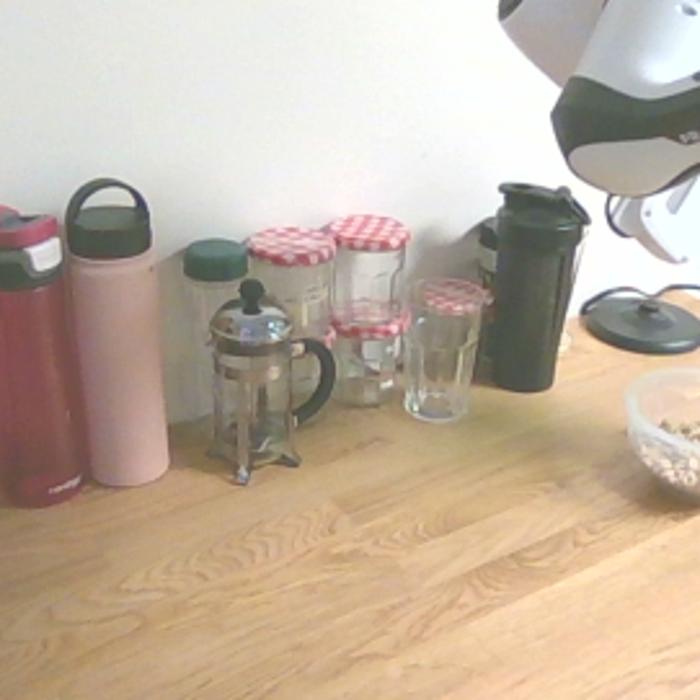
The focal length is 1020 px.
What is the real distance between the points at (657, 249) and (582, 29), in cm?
19.7
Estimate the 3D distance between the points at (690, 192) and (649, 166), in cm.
19.8
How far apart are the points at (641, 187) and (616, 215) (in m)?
0.157
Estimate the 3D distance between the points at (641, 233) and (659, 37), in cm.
20.8
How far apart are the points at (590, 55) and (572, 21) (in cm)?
5.7
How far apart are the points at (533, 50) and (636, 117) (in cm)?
15.2
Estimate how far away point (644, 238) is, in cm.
81.7
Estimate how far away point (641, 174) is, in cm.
64.1
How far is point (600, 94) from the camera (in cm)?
63.2
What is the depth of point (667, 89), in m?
0.600
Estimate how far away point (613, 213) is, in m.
0.809
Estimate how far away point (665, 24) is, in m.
0.633
